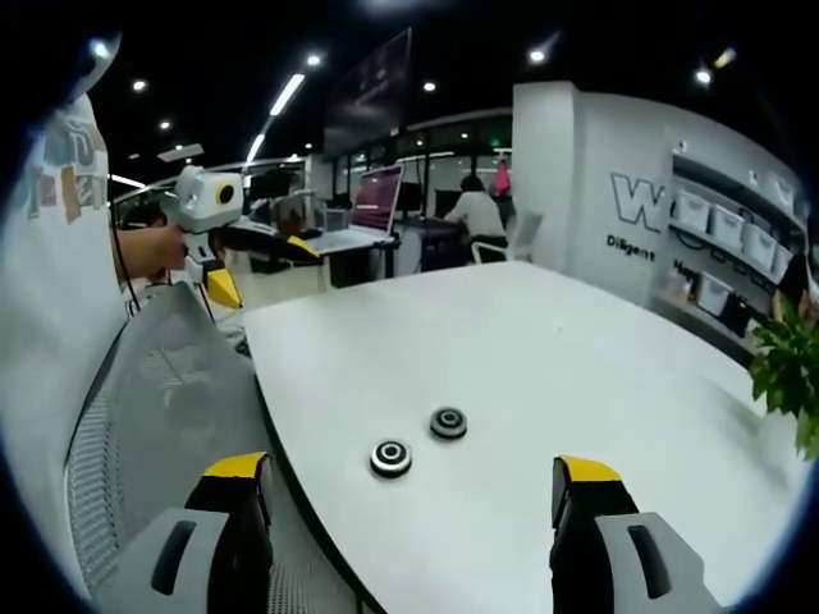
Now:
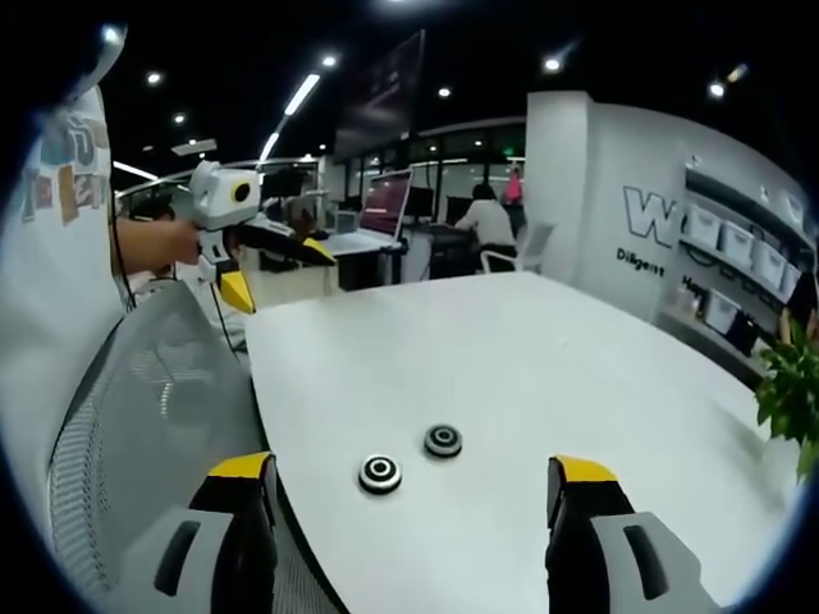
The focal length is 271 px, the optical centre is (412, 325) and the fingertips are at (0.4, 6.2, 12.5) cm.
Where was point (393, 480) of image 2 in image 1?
[404, 463]
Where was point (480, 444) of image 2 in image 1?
[484, 425]
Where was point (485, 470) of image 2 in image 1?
[490, 451]
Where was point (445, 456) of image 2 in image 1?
[452, 437]
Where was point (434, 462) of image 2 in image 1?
[441, 444]
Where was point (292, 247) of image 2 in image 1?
[277, 246]
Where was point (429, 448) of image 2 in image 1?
[435, 430]
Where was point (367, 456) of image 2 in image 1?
[378, 440]
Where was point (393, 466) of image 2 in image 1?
[403, 449]
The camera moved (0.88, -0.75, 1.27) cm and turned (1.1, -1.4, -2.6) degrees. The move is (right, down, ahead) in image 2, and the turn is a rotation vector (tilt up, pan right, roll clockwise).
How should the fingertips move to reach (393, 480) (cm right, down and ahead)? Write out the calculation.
In image 1: (404, 463)
Lens distortion: large, but it mostly cancels out here
With the camera's turn undone = (404, 463) rotated by (-1.1, 1.4, 2.6) degrees = (404, 469)
Shift in x = 404 − 393 = 11 px
Pixels from centre = 404 − 412 = -8 px
Depth = (focal length × move right − pixels from centre × move ahead) ÷ shift = (271 × 0.88 − (-8) × 1.27) ÷ 11 = (238.48 − (-10.16)) ÷ 11 = 248.64 ÷ 11 = 22.6 cm
Right of the camera ≈ -1.8 cm
Down from the camera ≈ 14.8 cm
From the fingertips = (right, down, depth) − fingertips = (-1.8, 14.8, 22.6) − (0.4, 6.2, 12.5) = (-2.2, 8.6, 10.1) cm
Is that point where the fingertips would close? no
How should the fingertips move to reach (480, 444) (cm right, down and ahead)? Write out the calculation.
In image 1: (484, 425)
Lens distortion: small
With the camera's turn undone = (484, 425) rotated by (-1.1, 1.4, 2.6) degrees = (487, 435)
Shift in y = 435 − 444 = -9 px, too small to triangulate
Depth by eye ≈ 29.2 cm
Right of the camera ≈ 8.0 cm
Down from the camera ≈ 14.2 cm
From the fingertips = (right, down, depth) − fingertips = (8.0, 14.2, 29.2) − (0.4, 6.2, 12.5) = (7.6, 8.0, 16.7) cm
Is that point where the fingertips would close? no
